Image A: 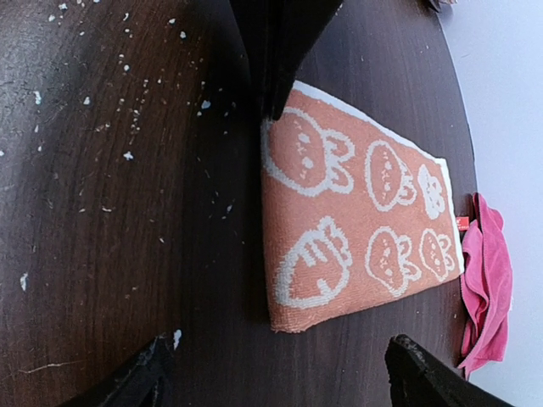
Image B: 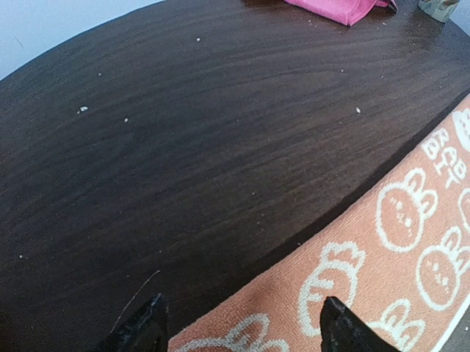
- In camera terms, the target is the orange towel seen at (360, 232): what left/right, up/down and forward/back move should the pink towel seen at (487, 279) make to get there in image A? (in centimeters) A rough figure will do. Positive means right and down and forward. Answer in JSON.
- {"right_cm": -25, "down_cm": -9, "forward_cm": -16}
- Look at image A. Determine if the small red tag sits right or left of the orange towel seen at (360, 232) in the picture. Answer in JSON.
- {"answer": "right"}
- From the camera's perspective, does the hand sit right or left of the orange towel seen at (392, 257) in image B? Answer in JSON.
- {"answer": "left"}
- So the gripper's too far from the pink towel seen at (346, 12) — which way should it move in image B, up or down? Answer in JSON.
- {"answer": "up"}
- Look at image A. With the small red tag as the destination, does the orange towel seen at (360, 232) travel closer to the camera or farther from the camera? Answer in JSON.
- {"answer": "farther"}
